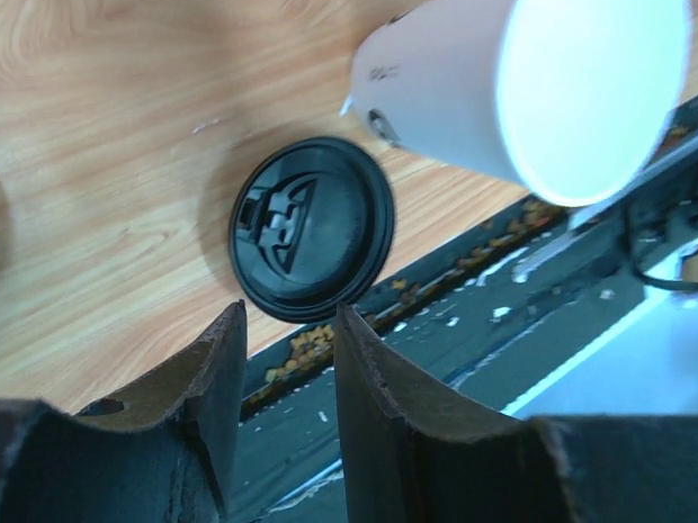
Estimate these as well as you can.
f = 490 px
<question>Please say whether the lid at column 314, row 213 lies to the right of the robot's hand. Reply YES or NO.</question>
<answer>YES.</answer>
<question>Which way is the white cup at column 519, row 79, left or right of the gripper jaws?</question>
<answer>Right.</answer>
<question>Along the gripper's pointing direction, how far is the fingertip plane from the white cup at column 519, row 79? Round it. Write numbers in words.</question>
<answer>Five centimetres.</answer>
